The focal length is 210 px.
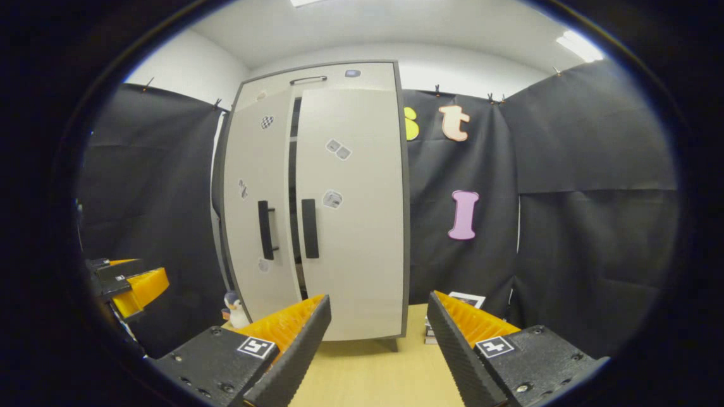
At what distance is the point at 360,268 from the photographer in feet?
1.537

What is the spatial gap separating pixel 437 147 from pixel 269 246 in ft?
3.343

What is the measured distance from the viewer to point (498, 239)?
0.962m

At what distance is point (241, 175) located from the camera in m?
0.481

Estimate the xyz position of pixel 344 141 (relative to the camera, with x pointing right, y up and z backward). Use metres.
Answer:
(-0.043, 0.164, -0.453)

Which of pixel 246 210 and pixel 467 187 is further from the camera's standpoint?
pixel 467 187

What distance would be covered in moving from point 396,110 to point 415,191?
627 mm

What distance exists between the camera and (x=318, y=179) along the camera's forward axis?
1.446 feet

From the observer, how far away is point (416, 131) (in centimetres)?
111.8

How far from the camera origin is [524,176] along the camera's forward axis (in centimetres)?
88.6

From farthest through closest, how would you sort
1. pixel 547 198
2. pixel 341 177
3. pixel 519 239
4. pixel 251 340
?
pixel 519 239 > pixel 547 198 > pixel 341 177 > pixel 251 340

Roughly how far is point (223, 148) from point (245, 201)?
0.750ft

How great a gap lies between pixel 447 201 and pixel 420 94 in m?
0.843

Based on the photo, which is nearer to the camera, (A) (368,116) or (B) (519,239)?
(A) (368,116)

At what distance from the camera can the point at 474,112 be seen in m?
1.080

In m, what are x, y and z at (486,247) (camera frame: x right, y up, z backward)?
(0.713, -0.277, -0.976)

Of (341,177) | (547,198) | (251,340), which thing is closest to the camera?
(251,340)

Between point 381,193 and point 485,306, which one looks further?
point 485,306

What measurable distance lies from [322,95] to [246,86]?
321mm

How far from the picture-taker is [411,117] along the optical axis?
3.679ft

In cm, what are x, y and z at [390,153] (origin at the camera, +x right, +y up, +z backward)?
(6.8, 14.0, -47.8)

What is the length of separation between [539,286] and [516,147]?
3.100 ft

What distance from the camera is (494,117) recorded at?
1.030 m
